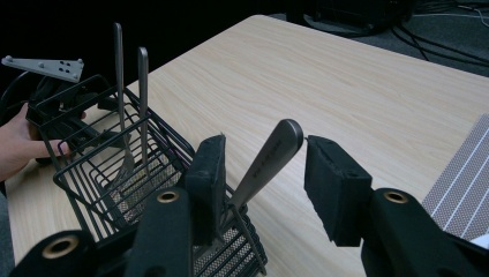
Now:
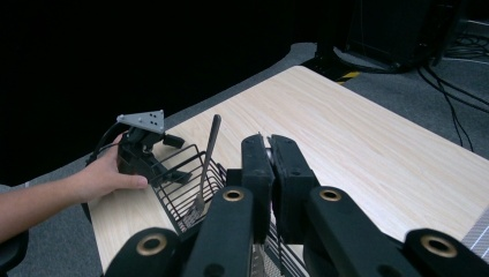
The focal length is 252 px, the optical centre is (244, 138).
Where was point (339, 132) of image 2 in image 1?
[303, 70]
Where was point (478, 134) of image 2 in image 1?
hidden
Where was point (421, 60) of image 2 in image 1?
[393, 18]
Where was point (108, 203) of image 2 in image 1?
[31, 183]
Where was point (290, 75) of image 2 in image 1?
[247, 25]
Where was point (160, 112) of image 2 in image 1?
[79, 61]
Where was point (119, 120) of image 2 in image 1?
[5, 62]
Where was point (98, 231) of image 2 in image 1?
[14, 214]
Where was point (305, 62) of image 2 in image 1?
hidden
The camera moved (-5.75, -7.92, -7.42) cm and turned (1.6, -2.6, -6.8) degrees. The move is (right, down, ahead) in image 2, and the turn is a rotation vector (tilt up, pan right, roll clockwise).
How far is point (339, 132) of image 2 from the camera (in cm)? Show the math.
Match in image 1: (303, 70)
Lens distortion: small
Without the rotation = (303, 70) rotated by (-1.6, 2.6, 6.8) degrees = (322, 85)
Parallax in y = 85 - 132 = -47 px
Pixels from centre = 85 - 138 = -53 px
Depth = (focal length * move down - pixels from centre * move ahead) / parallax = (252 * (-7.92) - (-53) * (-7.42)) / (-47) = (-1995.84 - 393.26) / (-47) = -2389.1 / (-47) = 50.8 cm
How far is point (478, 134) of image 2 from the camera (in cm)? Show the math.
Match in image 1: hidden, so can't triangulate
Depth ≈ 121.1 cm
